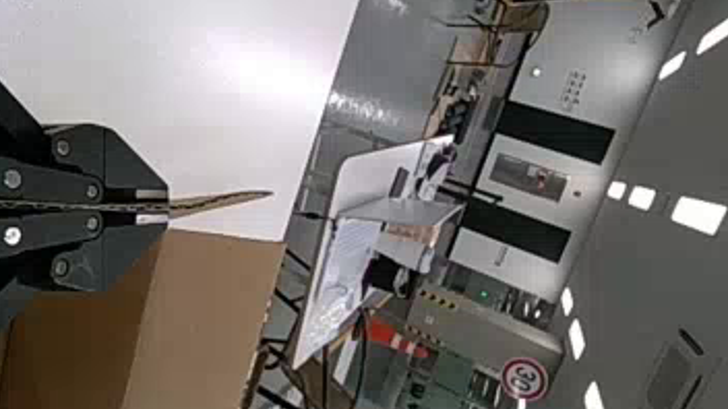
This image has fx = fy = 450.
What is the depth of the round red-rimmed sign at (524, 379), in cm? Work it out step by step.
Physical span: about 43.4 cm
Edge pixels: (501, 379), (547, 379)
Span in the image = 547 - 501 = 46 px
Distance = focal length * physical span / span in the image = 450 * 43.4 / 46 = 424.6 cm
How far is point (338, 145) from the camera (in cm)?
262.9
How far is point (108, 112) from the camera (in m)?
0.31
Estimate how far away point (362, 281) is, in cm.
147.9
